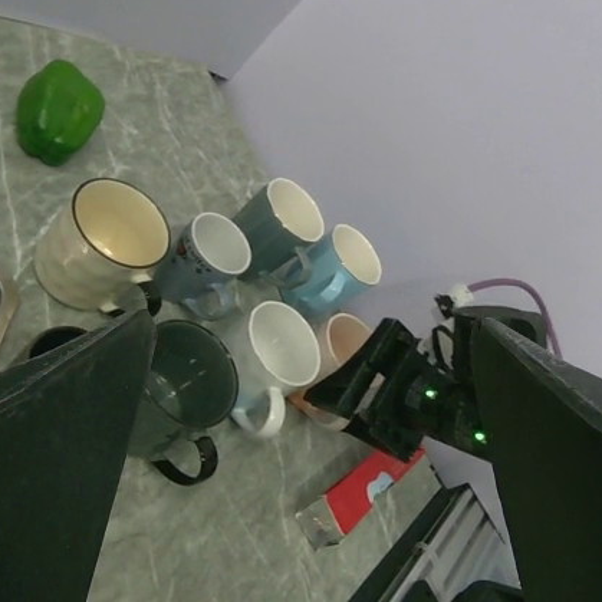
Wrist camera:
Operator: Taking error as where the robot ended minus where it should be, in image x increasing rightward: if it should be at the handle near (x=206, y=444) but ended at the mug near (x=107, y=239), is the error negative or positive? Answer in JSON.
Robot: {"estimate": "negative"}
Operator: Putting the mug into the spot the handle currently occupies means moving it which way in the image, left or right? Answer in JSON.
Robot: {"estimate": "right"}
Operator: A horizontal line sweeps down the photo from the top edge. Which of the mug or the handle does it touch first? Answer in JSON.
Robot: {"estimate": "the mug"}
